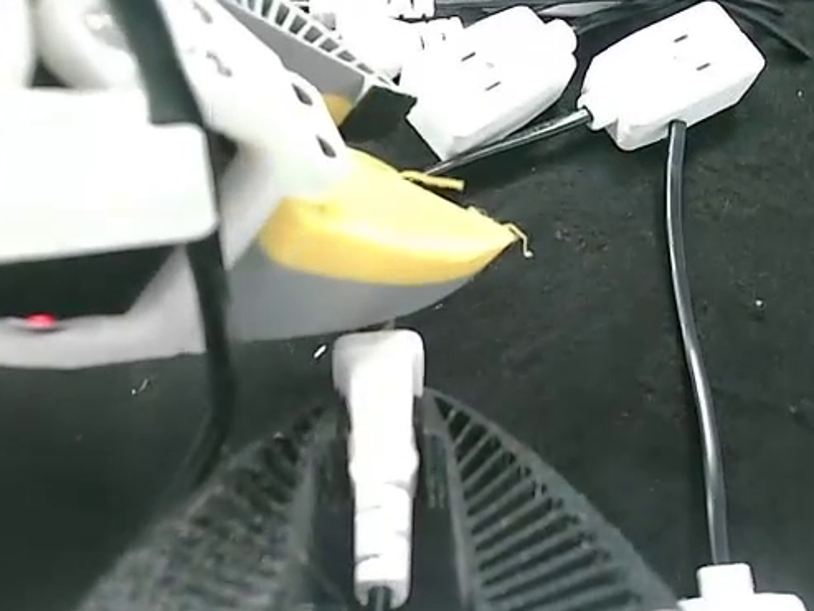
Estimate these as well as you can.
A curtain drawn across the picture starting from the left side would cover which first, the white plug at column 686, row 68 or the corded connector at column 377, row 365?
The corded connector.

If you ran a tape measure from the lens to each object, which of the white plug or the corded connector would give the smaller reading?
The corded connector.

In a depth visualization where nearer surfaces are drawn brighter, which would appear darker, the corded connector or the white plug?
The white plug.

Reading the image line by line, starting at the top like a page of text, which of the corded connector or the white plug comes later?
The corded connector.

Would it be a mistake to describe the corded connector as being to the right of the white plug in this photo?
Yes.

